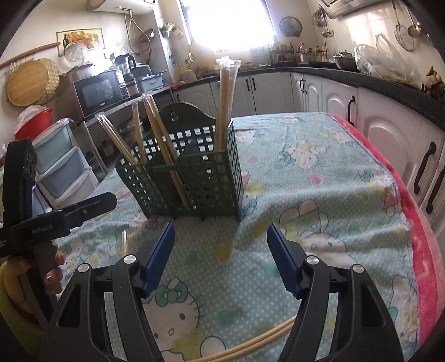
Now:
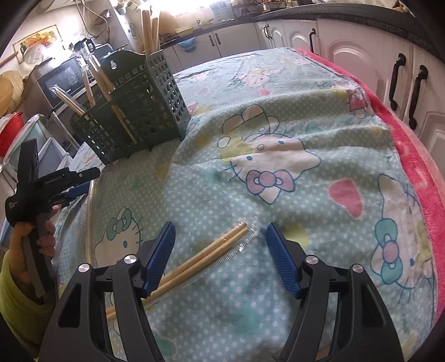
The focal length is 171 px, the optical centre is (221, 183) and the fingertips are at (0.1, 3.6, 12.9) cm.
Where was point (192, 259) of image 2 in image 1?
[254, 339]
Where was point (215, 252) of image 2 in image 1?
[276, 335]
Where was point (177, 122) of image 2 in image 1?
[238, 202]
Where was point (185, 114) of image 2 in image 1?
[241, 189]
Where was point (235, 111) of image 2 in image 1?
[292, 203]
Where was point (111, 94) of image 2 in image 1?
[177, 159]
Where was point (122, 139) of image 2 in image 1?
[173, 201]
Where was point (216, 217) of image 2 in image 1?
[276, 307]
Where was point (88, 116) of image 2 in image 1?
[141, 169]
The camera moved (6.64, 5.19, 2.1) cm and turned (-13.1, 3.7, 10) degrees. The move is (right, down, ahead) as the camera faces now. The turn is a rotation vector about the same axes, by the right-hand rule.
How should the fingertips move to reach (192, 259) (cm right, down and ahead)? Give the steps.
Same point in image 1: (254, 339)
Lens distortion: too large to triangulate
Depth by eye ≈ 11.3 cm
Right of the camera ≈ -2.1 cm
Down from the camera ≈ 5.5 cm
Offset = (right, down, depth) − fingertips = (-2.1, 5.5, 11.3) − (0.1, 3.6, 12.9) = (-2.2, 1.9, -1.6) cm
Would the fingertips close on that exact spot? maybe
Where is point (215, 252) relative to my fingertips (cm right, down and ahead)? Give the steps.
Same point in image 1: (276, 335)
Lens distortion: too large to triangulate
Depth by eye ≈ 11.2 cm
Right of the camera ≈ -0.4 cm
Down from the camera ≈ 4.8 cm
Offset = (right, down, depth) − fingertips = (-0.4, 4.8, 11.2) − (0.1, 3.6, 12.9) = (-0.5, 1.2, -1.7) cm
Would the fingertips close on that exact spot? yes
